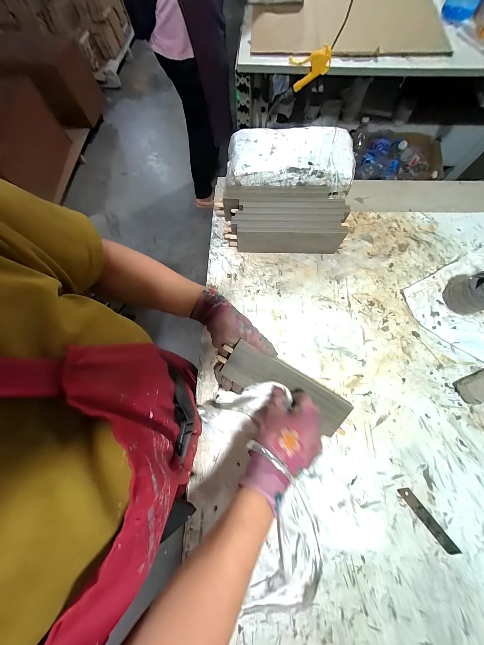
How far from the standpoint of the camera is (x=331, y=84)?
0.906 m

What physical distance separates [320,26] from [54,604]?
1522 millimetres

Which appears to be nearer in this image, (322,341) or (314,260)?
(322,341)

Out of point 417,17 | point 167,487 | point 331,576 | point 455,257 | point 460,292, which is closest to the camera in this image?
point 167,487

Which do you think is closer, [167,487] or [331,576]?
[167,487]

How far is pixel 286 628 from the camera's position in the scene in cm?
29.3

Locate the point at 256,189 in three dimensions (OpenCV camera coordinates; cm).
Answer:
(2.9, -26.4, 43.0)

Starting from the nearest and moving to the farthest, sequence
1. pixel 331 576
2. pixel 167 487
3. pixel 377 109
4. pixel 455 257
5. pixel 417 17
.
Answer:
pixel 167 487
pixel 331 576
pixel 455 257
pixel 417 17
pixel 377 109

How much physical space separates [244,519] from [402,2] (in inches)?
59.79

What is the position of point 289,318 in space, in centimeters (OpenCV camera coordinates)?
(9.2, -0.8, 41.9)

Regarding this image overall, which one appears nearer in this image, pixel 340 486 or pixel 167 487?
pixel 167 487

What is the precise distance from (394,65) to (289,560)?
1.223 m

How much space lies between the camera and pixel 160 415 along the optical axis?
227 millimetres

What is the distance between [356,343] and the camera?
1.316 ft

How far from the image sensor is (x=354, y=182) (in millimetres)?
509

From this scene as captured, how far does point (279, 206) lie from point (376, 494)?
0.512m

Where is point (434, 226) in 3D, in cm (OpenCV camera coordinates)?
(41.6, -20.7, 46.9)

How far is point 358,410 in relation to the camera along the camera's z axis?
36.7 cm

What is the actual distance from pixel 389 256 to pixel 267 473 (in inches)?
18.29

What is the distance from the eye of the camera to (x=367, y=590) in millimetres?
304

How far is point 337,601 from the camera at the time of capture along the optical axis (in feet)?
0.986

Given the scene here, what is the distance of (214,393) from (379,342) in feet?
1.034

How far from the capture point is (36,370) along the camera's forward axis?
5.40 inches
